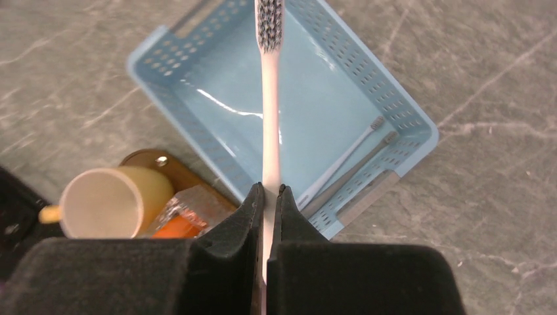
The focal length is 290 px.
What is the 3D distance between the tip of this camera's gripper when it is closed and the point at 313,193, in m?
0.240

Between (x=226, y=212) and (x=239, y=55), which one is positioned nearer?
(x=226, y=212)

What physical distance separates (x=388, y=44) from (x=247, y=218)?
0.366 metres

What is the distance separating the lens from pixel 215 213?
32.7cm

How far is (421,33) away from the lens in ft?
1.247

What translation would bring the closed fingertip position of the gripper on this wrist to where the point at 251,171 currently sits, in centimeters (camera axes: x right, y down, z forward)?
(-3.9, 0.2, 24.1)

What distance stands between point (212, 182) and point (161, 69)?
15.9 cm

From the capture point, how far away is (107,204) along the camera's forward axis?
32.0 centimetres

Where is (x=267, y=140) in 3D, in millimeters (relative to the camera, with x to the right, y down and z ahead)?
(-7, -7, 125)

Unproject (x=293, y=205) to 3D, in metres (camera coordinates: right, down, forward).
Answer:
(0.004, 0.019, 0.113)

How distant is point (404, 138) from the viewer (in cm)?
35.8

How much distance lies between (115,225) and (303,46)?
0.319 m

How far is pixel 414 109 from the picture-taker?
0.995 ft

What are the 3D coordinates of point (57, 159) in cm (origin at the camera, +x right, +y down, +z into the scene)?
(-32.3, 0.4, 40.3)

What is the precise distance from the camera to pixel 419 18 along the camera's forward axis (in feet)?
1.245

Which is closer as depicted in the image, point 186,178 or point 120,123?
point 186,178

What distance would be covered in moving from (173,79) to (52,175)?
0.745ft

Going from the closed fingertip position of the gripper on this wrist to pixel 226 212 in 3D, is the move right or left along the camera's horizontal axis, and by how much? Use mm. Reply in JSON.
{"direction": "left", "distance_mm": 65}

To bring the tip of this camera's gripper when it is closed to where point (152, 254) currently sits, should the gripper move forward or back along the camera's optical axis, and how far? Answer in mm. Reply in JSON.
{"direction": "back", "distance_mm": 117}

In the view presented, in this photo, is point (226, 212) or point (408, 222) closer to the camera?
point (226, 212)

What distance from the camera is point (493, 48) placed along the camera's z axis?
37.7 centimetres

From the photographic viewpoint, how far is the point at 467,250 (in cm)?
38.7

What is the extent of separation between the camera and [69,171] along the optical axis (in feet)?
1.321

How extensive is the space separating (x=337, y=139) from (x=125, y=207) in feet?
0.931

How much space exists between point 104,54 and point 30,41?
4.24 inches
